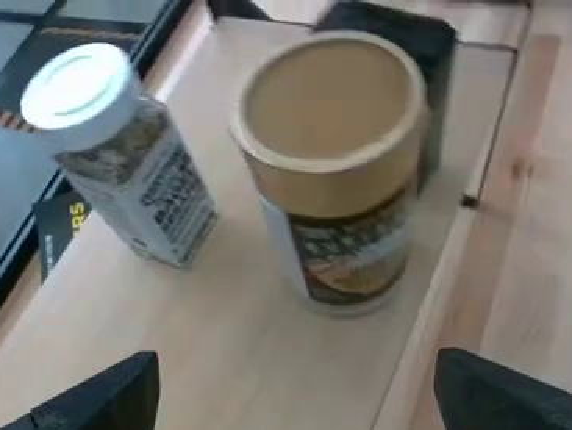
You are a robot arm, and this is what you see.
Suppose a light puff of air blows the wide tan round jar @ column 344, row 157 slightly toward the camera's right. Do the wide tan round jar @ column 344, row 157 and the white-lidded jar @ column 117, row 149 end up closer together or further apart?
further apart
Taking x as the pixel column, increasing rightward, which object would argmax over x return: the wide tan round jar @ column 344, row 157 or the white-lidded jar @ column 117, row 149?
the wide tan round jar
